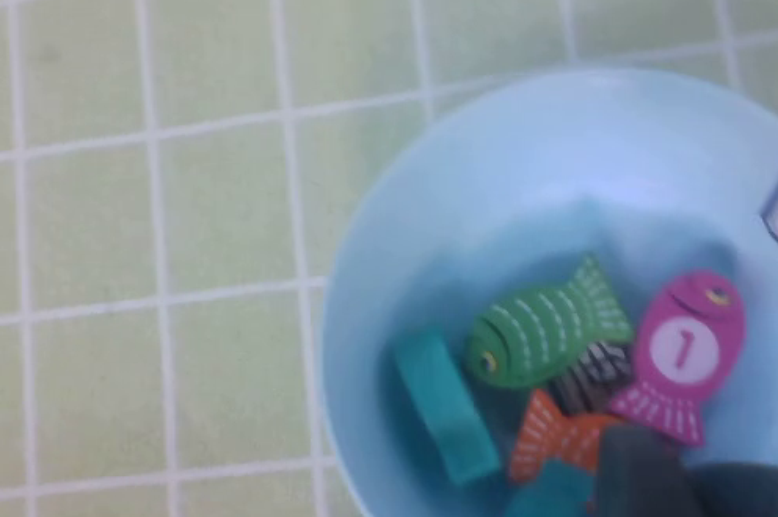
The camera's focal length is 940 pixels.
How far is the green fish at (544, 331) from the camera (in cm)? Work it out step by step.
True span ≈ 4.0 cm
Endpoints: (470, 371), (614, 295)
Span in pixels = √((614 - 470)² + (371 - 295)²) = 163 px
Distance = focal length · true span / span in pixels = 940 · 4.0 / 163 = 23.1 cm
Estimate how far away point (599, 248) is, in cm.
24.6
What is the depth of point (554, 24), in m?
0.27
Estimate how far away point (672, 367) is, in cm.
22.6
